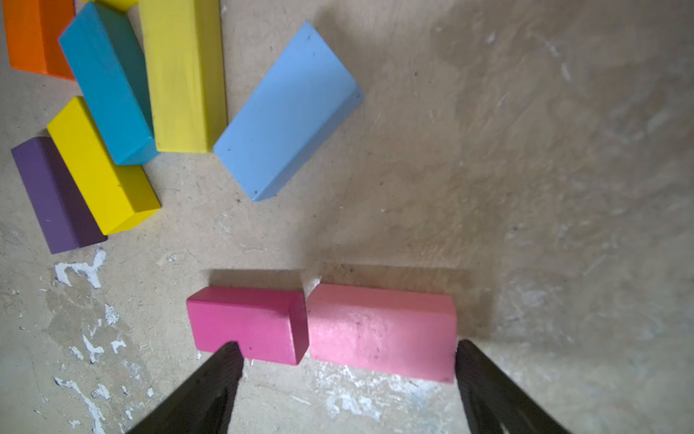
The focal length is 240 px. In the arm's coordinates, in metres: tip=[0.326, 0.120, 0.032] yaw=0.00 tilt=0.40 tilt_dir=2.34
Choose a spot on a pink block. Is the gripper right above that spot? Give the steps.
Pink block: pixel (379, 330)
Where the gripper would land: (350, 346)
Error right in the picture ~ 0.012 m
Error up in the picture ~ 0.009 m
Picture right, in the arm's axes = (cos(yaw), sin(yaw)) = (cos(0.00), sin(0.00)) = (1.000, 0.000)
Picture up, in the arm's axes = (-sin(yaw), cos(yaw)) = (0.000, 1.000)
Move = error right * picture right + error up * picture up = 0.012 * (1.000, 0.000) + 0.009 * (0.000, 1.000) = (0.012, 0.009) m
Target = tip + move = (0.326, 0.120) + (0.012, 0.009) = (0.338, 0.129) m
Distance to move = sqrt(0.012**2 + 0.009**2) = 0.015 m
Lined up (within 0.02 m)? 0.015 < 0.02, so yes
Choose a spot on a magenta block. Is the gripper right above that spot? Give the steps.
Magenta block: pixel (247, 322)
Where the gripper would land: (350, 346)
Error right in the picture ~ -0.051 m
Error up in the picture ~ -0.001 m
Picture right, in the arm's axes = (cos(yaw), sin(yaw)) = (cos(0.00), sin(0.00)) = (1.000, 0.000)
Picture up, in the arm's axes = (-sin(yaw), cos(yaw)) = (0.000, 1.000)
Move = error right * picture right + error up * picture up = -0.051 * (1.000, 0.000) + (-0.001) * (0.000, 1.000) = (-0.051, -0.001) m
Target = tip + move = (0.326, 0.120) + (-0.051, -0.001) = (0.275, 0.119) m
Distance to move = sqrt((-0.051)**2 + (-0.001)**2) = 0.051 m
Lined up (within 0.02 m)? 0.051 >= 0.02, so no
